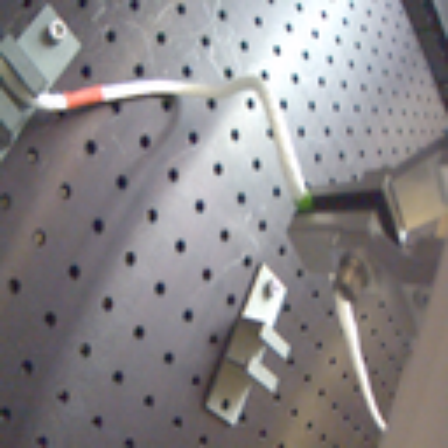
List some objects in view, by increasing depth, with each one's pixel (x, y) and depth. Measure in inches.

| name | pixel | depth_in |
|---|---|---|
| metal bracket | [29, 64] | 6.1 |
| metal bracket | [243, 365] | 9.3 |

